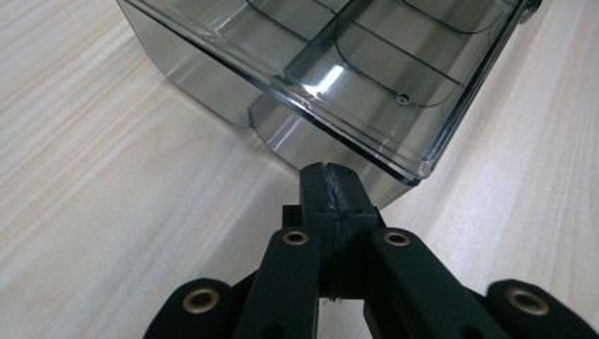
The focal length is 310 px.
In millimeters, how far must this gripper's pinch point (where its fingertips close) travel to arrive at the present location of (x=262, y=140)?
41

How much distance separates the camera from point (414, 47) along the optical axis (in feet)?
0.55

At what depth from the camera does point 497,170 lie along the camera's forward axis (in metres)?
0.14

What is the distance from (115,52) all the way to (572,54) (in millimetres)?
248

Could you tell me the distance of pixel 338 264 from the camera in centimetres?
7.8

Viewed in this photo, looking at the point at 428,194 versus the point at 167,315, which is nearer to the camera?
the point at 167,315

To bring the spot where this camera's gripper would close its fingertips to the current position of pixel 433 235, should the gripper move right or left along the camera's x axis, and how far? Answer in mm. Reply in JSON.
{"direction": "right", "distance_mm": 47}

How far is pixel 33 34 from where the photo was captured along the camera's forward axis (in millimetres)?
154

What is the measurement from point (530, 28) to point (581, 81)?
4.1 centimetres

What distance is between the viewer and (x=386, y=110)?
0.14 meters

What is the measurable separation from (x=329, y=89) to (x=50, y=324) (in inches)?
5.79

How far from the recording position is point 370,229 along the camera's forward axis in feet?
0.25

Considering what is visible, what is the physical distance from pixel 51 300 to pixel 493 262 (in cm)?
17.2

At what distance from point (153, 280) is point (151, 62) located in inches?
4.08

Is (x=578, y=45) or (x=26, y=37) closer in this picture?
(x=26, y=37)

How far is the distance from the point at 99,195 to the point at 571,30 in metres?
0.27

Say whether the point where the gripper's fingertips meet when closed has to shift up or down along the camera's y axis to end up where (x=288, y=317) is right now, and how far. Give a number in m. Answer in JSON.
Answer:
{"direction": "down", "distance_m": 0.017}

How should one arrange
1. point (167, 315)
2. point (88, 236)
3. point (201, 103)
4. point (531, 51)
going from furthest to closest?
point (531, 51) → point (201, 103) → point (88, 236) → point (167, 315)

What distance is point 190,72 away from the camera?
0.13 m

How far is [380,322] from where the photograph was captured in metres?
0.07

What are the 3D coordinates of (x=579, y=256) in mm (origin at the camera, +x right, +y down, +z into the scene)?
(119, 37, 130)

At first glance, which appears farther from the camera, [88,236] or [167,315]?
[88,236]

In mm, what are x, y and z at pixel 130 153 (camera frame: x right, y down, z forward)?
(-74, -7, 134)

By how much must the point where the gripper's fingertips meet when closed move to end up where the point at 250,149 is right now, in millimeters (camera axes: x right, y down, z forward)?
(-32, -17, 24)

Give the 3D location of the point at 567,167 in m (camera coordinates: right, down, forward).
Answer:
(0.128, -0.001, 0.145)

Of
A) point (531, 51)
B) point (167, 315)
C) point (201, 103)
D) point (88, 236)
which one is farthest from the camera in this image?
point (531, 51)

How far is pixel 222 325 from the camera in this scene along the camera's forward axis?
0.05 metres
